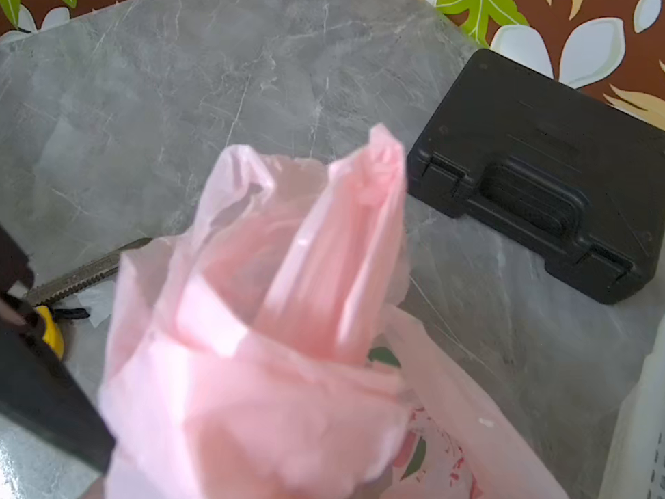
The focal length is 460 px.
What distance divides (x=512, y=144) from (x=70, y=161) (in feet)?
1.486

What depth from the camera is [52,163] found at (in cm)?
45.7

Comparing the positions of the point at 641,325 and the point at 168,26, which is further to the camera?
the point at 168,26

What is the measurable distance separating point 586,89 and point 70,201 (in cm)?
60.7

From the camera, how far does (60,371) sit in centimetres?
10.3

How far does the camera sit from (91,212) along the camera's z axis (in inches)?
17.19

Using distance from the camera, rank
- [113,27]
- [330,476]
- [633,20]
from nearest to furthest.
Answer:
[330,476] < [633,20] < [113,27]

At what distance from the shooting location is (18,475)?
330 millimetres

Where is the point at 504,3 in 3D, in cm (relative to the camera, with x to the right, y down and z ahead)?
(22.4, -30.3, 61.1)

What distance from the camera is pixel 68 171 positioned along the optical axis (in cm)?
45.5

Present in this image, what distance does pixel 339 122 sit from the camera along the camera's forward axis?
0.536 meters

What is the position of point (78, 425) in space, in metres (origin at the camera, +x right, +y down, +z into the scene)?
(-0.055, 0.035, 0.096)

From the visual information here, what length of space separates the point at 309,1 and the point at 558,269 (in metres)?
0.465

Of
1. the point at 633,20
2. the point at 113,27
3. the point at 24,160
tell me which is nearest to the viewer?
the point at 24,160

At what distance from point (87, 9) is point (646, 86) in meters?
0.724

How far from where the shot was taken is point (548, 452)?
1.299ft

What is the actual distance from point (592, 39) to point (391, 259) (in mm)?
590

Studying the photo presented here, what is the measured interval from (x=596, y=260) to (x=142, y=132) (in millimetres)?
465

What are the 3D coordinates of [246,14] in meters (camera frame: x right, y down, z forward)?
(-0.120, -0.303, 0.610)

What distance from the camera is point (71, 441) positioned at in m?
0.095

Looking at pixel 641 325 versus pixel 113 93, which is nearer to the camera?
pixel 641 325

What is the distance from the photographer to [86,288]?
1.305 feet

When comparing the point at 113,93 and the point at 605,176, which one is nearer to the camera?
the point at 605,176
